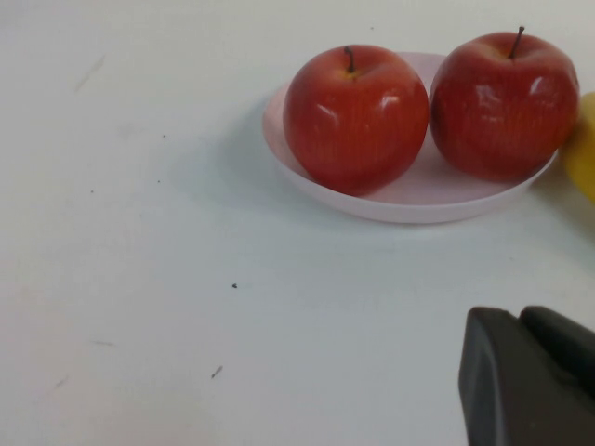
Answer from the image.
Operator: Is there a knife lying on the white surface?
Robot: No, there is no knife in view.
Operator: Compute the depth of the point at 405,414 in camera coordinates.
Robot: 0.229 m
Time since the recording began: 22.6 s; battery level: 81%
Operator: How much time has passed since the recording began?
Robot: 22.6 s have passed since the recording began.
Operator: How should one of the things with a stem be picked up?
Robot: Gently, gripping around its sides
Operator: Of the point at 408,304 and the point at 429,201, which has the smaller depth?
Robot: the point at 408,304
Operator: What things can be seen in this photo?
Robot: Two red apples on a pale pink plate, part of a yellow object, a dark gripper and a white surface with dark marks are in view.
